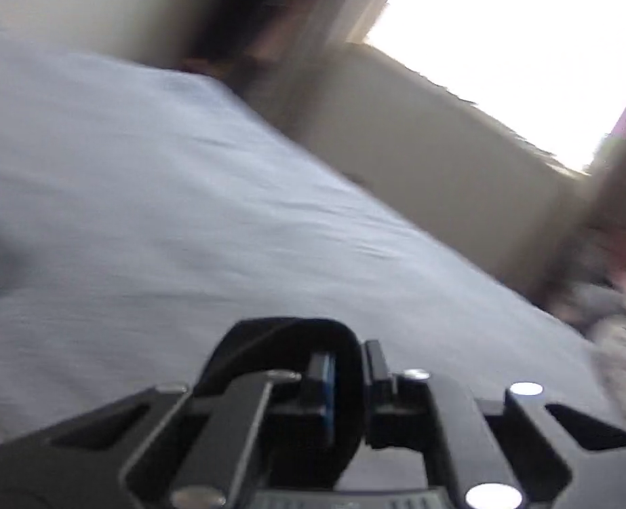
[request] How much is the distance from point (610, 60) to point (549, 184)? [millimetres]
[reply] About 777 millimetres
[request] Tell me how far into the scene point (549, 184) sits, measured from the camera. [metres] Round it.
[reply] About 2.29 metres
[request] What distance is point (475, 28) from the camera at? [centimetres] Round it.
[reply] About 233 centimetres
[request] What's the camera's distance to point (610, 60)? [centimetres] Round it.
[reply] About 217 centimetres
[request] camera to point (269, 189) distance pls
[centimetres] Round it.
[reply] About 96 centimetres
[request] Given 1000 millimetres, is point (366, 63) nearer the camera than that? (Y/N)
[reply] N
